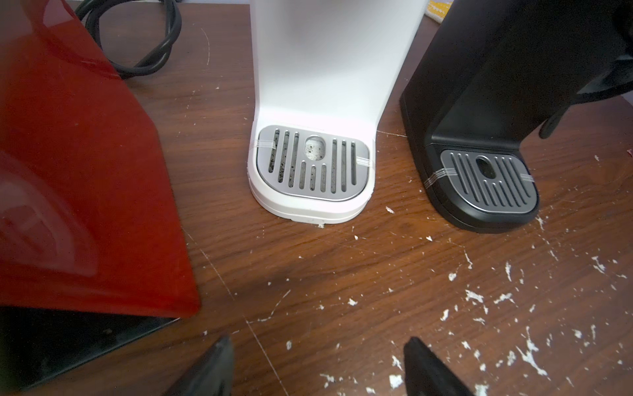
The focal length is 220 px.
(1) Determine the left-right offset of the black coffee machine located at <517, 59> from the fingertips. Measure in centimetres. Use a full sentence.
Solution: For the fingers to line up with the black coffee machine located at <517, 59>, the hand should shift 16 cm right.
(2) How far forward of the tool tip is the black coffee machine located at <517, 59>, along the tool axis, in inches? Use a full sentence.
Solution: The black coffee machine located at <517, 59> lies ahead of the gripper tips, along the gripper axis, by 6 in.
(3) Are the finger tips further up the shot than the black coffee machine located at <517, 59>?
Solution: No.
